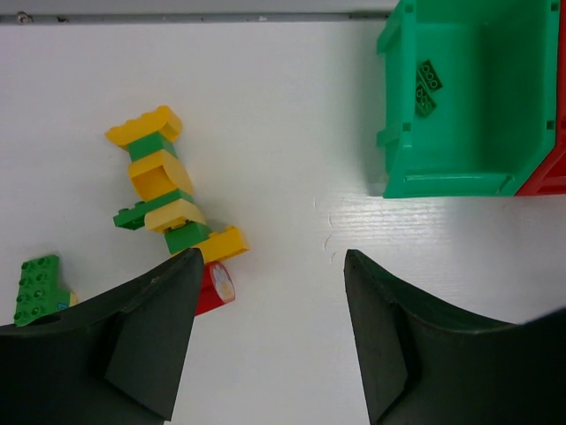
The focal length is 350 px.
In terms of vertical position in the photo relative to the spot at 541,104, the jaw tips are further down.
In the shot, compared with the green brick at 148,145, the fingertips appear lower.
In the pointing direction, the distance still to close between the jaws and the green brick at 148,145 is 0.158 meters.
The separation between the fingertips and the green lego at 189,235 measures 0.174 meters.
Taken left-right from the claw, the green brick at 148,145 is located 0.115 meters to the left.
